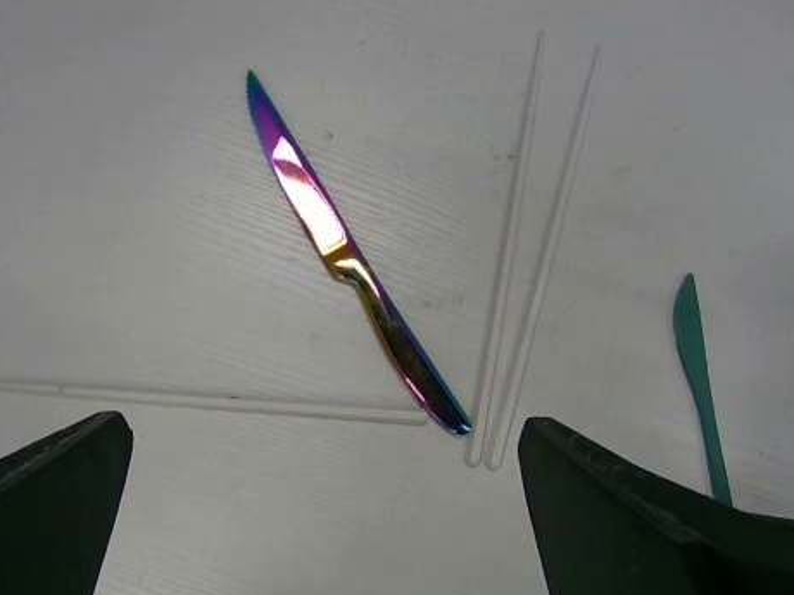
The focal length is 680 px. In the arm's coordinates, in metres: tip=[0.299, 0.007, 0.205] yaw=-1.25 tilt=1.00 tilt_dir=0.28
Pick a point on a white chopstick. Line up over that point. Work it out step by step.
White chopstick: at (496, 454)
Spot straight below the gripper: (312, 428)
Error right in the picture ~ 0.093 m
Error up in the picture ~ -0.013 m
Picture right, in the arm's axes = (cos(yaw), sin(yaw)) = (cos(-1.25), sin(-1.25)) = (0.315, -0.949)
Picture up, in the arm's axes = (-sin(yaw), cos(yaw)) = (0.949, 0.315)
Move = error right * picture right + error up * picture up = 0.093 * (0.315, -0.949) + (-0.013) * (0.949, 0.315) = (0.017, -0.092) m
New position = tip + move = (0.299, 0.007) + (0.017, -0.092) = (0.316, -0.085) m
Length of the move = sqrt(0.017**2 + (-0.092)**2) = 0.094 m
Lined up to begin with (within 0.02 m)? 0.094 >= 0.02, so no
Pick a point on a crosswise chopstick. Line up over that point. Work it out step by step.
Crosswise chopstick: at (161, 397)
Spot straight below the gripper: (312, 428)
Error right in the picture ~ -0.074 m
Error up in the picture ~ 0.014 m
Picture right, in the arm's axes = (cos(yaw), sin(yaw)) = (cos(-1.25), sin(-1.25)) = (0.315, -0.949)
Picture up, in the arm's axes = (-sin(yaw), cos(yaw)) = (0.949, 0.315)
Move = error right * picture right + error up * picture up = -0.074 * (0.315, -0.949) + 0.014 * (0.949, 0.315) = (-0.010, 0.075) m
New position = tip + move = (0.299, 0.007) + (-0.010, 0.075) = (0.289, 0.082) m
Length of the move = sqrt((-0.010)**2 + 0.075**2) = 0.076 m
Lined up to begin with (within 0.02 m)? 0.076 >= 0.02, so no
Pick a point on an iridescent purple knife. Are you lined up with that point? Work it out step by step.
Iridescent purple knife: at (318, 216)
Spot straight below the gripper: (312, 428)
Error right in the picture ~ 0.002 m
Error up in the picture ~ 0.107 m
Picture right, in the arm's axes = (cos(yaw), sin(yaw)) = (cos(-1.25), sin(-1.25)) = (0.315, -0.949)
Picture up, in the arm's axes = (-sin(yaw), cos(yaw)) = (0.949, 0.315)
Move = error right * picture right + error up * picture up = 0.002 * (0.315, -0.949) + 0.107 * (0.949, 0.315) = (0.102, 0.032) m
New position = tip + move = (0.299, 0.007) + (0.102, 0.032) = (0.401, 0.039) m
Length of the move = sqrt(0.102**2 + 0.032**2) = 0.107 m
Lined up (within 0.02 m)? 0.107 >= 0.02, so no
